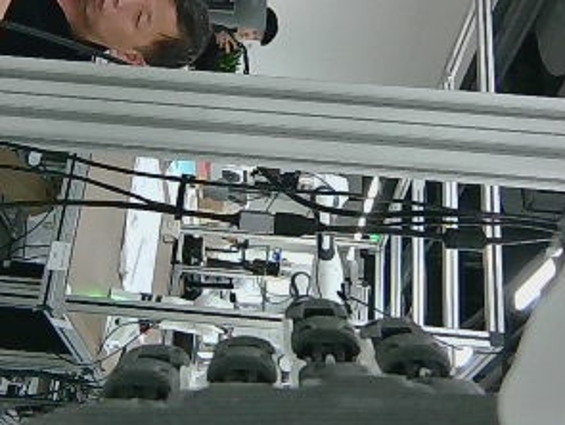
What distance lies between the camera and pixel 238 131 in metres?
0.618

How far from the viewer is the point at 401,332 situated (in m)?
0.198

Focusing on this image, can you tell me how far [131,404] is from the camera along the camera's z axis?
0.107 meters

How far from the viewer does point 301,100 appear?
0.619 metres

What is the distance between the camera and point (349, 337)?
184 millimetres
